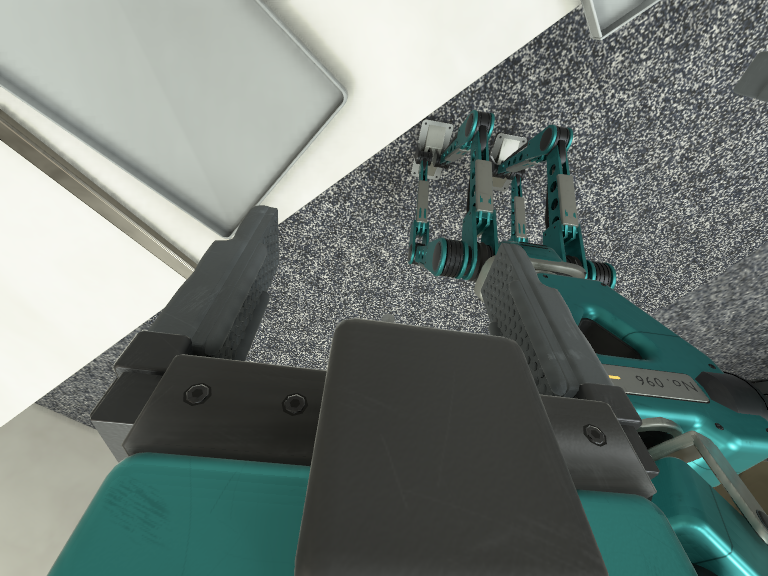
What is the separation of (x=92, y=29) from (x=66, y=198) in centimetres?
26.6

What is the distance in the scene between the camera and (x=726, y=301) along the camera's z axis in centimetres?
179.2

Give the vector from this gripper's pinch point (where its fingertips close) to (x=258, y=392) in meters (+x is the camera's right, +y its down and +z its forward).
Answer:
(-0.026, 0.036, -0.090)

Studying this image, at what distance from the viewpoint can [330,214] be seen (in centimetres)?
150.7

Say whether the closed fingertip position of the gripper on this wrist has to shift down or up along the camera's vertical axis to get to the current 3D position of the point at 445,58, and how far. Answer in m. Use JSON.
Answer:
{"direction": "up", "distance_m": 0.266}

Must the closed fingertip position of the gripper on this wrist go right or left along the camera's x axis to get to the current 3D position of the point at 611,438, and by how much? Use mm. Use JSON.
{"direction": "right", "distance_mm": 45}

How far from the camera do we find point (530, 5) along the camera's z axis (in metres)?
0.402

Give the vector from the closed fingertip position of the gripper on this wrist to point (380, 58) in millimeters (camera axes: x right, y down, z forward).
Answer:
(-6, -267, 278)

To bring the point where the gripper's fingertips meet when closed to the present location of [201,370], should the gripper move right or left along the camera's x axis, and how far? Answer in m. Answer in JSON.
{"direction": "left", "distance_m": 0.037}

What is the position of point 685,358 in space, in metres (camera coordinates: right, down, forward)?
(0.413, 0.097, 0.484)

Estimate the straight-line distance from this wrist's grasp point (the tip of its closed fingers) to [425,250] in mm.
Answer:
818

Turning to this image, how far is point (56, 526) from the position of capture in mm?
2245

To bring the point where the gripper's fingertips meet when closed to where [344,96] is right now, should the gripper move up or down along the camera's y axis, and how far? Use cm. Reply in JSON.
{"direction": "up", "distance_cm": 22.2}

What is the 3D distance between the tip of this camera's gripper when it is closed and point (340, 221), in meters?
1.410

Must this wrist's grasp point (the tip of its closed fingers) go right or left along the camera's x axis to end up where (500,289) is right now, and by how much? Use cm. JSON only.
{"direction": "right", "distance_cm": 4.7}

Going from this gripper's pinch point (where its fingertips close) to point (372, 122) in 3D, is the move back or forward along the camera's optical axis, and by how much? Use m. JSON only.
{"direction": "forward", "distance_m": 0.324}

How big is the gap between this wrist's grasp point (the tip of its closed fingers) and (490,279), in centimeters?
4.8

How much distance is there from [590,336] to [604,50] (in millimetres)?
1085

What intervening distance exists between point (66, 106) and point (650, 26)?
1.504 m

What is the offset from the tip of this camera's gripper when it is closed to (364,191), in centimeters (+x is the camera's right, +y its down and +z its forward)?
(-8.1, -37.7, 128.3)
